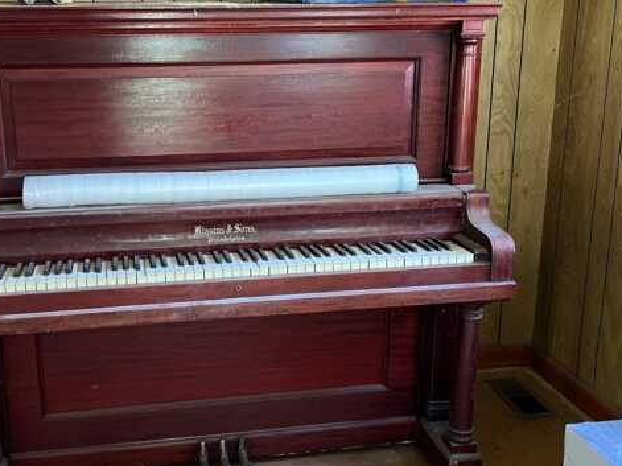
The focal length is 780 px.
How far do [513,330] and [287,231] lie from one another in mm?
1354

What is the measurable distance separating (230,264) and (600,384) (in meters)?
1.45

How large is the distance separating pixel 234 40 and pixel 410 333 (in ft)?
3.40

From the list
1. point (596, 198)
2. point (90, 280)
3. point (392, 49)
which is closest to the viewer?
point (90, 280)

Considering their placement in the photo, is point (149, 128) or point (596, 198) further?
point (596, 198)

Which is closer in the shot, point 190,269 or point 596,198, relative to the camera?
point 190,269

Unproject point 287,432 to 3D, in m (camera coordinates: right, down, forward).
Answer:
(-0.07, 0.61, 2.42)

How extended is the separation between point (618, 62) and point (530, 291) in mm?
930

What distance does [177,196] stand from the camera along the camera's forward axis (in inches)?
79.1

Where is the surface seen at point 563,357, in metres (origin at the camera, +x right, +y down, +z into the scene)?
(0.90, 0.44, 2.91)

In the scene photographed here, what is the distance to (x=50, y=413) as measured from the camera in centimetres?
225

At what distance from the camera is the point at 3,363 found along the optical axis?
7.08 feet

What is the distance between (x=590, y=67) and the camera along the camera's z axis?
8.68 feet

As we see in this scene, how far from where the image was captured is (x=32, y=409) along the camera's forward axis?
2.22 meters

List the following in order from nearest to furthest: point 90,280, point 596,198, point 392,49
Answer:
point 90,280
point 392,49
point 596,198

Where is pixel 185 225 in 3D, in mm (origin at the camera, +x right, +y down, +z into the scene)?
(-326, -21, 2013)

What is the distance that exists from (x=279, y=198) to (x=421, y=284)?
1.41ft

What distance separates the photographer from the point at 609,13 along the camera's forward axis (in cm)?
254

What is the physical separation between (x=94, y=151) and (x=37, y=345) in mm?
582

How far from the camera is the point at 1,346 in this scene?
2.13 m

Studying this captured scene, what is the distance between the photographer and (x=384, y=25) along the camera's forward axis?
211 cm

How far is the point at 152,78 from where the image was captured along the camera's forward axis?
2047 millimetres

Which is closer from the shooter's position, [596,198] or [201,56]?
[201,56]
